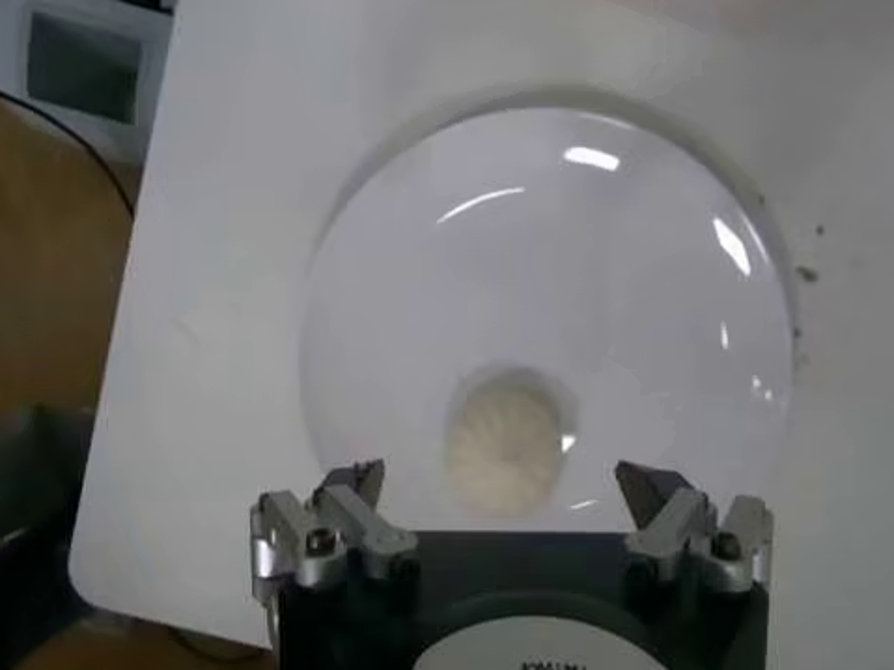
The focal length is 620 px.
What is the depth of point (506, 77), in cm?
39.9
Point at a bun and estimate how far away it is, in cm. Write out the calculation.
Location: (510, 441)
Edges: (479, 512), (529, 385)
Size in pixels = √((529 - 479)² + (512 - 385)²) = 136 px
Real size ≈ 8.7 cm
Depth = focal length × real size / size in pixels = 620 × 8.7 / 136 = 39.7 cm
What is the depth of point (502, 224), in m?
0.398
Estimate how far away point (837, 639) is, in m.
0.425
